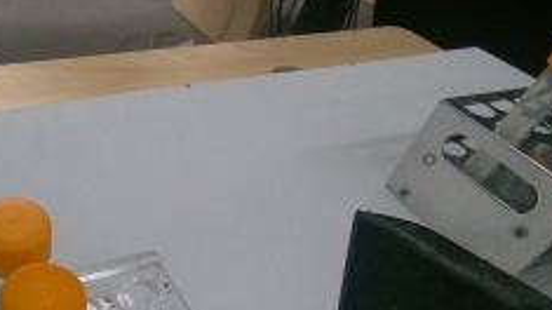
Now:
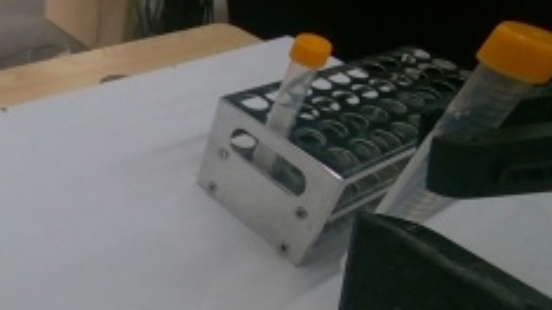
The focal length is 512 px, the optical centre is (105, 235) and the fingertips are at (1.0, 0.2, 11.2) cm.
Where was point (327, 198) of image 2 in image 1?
out of view
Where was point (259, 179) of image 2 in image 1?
[471, 191]
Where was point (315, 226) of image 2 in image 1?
[539, 248]
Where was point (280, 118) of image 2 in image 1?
[515, 128]
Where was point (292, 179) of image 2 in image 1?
[516, 195]
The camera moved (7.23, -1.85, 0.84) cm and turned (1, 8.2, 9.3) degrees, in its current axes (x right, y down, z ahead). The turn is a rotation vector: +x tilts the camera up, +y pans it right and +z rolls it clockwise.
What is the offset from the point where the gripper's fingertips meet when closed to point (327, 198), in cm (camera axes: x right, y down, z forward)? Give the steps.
In image 1: out of view, so can't triangulate
Estimated depth ~ 29.9 cm
Right of the camera = (x - centre x) * depth / focal length = (327 - 105) * 29.9 / 512 = 13.0 cm
Down from the camera = (y - centre y) * depth / focal length = (198 - 235) * 29.9 / 512 = -2.2 cm
Offset = (right, down, depth) - fingertips = (13.0, -2.2, 29.9) - (1.0, 0.2, 11.2) = (12.0, -2.4, 18.7) cm
If I closed now, would that point be between the fingertips? no
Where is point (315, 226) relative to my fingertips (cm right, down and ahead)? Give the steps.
In image 1: (539, 248)
Lens distortion: small
With the camera's turn undone = (539, 248) rotated by (-1, -8.2, -9.3) degrees = (424, 197)
Disparity in x = 424 - 315 = 109 px
Pixels from centre = 424 - 105 = 319 px
Depth = (focal length * move right - pixels from centre * move ahead) / disparity = (512 * 7.23 - 319 * 0.84) / 109 = (3701.76 - 267.96) / 109 = 3433.8 / 109 = 31.5 cm
Right of the camera = (x - centre x) * depth / focal length = (315 - 105) * 31.5 / 512 = 12.9 cm
Down from the camera = (y - centre y) * depth / focal length = (226 - 235) * 31.5 / 512 = -0.6 cm
Offset = (right, down, depth) - fingertips = (12.9, -0.6, 31.5) - (1.0, 0.2, 11.2) = (11.9, -0.8, 20.3) cm
If I closed now, would that point be between the fingertips? no
